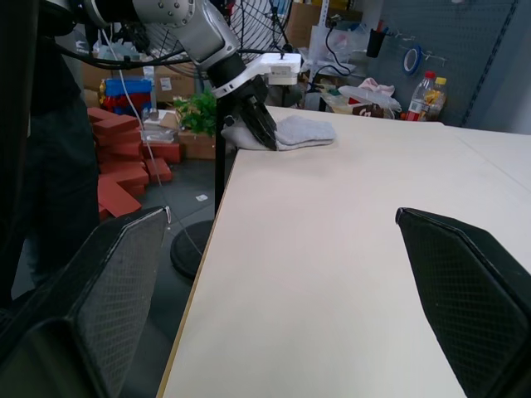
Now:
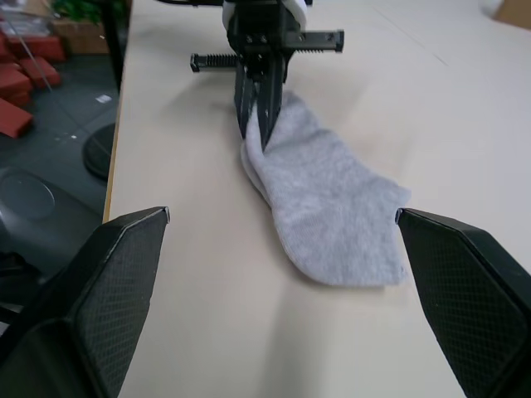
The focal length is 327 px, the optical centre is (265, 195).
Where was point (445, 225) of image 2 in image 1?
on the gripper
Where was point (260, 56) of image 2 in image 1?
moved
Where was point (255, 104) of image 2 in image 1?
moved
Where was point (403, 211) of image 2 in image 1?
on the gripper
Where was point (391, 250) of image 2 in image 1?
out of view
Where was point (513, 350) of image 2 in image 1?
on the gripper
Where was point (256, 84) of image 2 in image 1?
moved
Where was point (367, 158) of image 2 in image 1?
hidden
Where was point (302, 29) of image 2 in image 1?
moved
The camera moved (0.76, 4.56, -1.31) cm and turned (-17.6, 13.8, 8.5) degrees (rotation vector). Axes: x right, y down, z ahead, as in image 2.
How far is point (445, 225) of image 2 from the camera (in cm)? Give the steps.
Match in image 1: it moves with the camera, so can't triangulate
Estimated depth ≈ 7.8 cm
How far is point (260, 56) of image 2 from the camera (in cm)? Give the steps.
Match in image 1: it moved, so can't triangulate
Estimated depth ≈ 25.2 cm
